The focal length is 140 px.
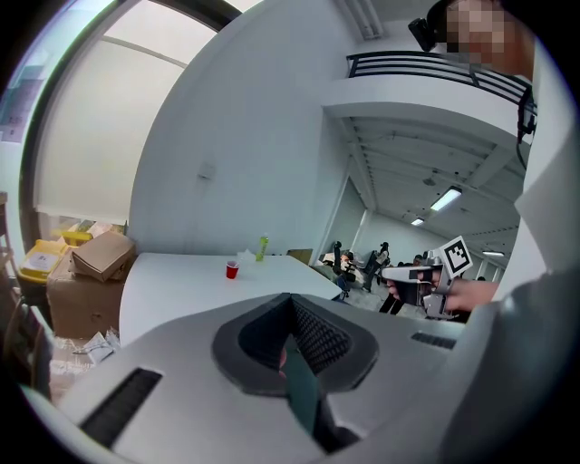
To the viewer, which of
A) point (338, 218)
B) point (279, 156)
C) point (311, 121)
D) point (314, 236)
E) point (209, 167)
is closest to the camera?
point (209, 167)

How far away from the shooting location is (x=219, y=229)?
87.1cm

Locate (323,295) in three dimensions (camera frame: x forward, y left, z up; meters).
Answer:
(0.785, -0.209, -0.400)

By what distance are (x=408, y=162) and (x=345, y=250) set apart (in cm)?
354.7

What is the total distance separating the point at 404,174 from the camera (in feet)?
7.472

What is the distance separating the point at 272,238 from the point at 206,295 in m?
0.882

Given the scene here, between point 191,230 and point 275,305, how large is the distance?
86.5 cm

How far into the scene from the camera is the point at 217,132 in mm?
630

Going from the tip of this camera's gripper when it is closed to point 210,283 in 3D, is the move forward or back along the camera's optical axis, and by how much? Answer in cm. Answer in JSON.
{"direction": "forward", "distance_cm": 44.0}

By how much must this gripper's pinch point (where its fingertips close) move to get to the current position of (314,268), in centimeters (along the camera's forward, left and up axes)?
(169.4, -32.9, -45.6)

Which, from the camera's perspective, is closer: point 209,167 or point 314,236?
point 209,167

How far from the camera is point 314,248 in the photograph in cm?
216.5

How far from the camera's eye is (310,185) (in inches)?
59.38

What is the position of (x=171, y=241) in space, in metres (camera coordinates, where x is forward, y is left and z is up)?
(0.647, 0.685, -0.060)

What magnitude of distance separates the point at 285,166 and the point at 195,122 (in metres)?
0.766

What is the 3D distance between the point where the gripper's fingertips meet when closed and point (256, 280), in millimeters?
668

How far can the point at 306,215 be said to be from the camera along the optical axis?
1651 millimetres

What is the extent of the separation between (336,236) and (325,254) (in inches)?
22.17

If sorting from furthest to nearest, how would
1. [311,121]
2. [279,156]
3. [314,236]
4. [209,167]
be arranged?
1. [314,236]
2. [311,121]
3. [279,156]
4. [209,167]

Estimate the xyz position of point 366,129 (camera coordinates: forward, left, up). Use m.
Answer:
(1.603, -1.141, 1.528)

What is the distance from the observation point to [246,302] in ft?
0.298

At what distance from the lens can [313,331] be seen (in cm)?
7.8

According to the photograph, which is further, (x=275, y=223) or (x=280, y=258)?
(x=275, y=223)

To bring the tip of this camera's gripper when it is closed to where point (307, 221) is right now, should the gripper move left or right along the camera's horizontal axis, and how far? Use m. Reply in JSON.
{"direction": "right", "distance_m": 0.215}

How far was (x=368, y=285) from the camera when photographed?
3722 mm

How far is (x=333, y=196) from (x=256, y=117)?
1.650 metres

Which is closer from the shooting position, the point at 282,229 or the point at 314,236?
the point at 282,229
